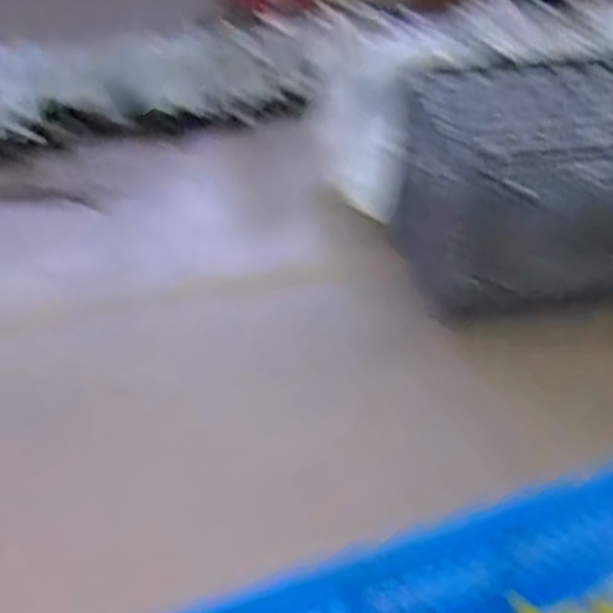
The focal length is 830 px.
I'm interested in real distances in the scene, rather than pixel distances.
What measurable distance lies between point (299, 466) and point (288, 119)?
3.221 ft

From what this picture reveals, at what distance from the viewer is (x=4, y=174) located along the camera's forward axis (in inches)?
91.24

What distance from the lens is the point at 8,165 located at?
2.334 m

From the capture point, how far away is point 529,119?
170.5cm

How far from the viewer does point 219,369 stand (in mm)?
2135

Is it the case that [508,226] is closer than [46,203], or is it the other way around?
[508,226]

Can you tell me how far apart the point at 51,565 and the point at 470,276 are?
137.5 centimetres

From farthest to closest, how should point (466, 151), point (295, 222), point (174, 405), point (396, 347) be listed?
point (295, 222) > point (174, 405) > point (396, 347) > point (466, 151)

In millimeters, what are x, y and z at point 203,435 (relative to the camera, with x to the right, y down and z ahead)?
(-281, 352, 2256)

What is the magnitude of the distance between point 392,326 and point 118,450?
84.7 cm

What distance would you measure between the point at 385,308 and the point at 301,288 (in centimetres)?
22.1

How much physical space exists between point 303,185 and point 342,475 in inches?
34.44

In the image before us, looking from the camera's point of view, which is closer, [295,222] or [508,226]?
[508,226]

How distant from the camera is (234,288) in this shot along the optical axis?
2.144 meters

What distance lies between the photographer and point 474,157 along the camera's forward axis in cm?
166.0

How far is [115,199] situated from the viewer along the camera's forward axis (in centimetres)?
236.5

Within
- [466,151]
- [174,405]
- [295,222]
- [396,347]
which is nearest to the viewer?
[466,151]

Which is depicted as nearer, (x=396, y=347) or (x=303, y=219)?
(x=396, y=347)

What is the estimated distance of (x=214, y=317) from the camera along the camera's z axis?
215.2cm

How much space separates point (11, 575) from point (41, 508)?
0.750 ft

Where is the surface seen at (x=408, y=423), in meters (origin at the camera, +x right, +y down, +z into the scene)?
(0.265, 0.303, 2.133)

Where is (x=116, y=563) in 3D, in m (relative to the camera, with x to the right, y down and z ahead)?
(-0.521, 0.707, 2.257)

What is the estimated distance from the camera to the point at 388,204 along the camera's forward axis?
6.683 ft
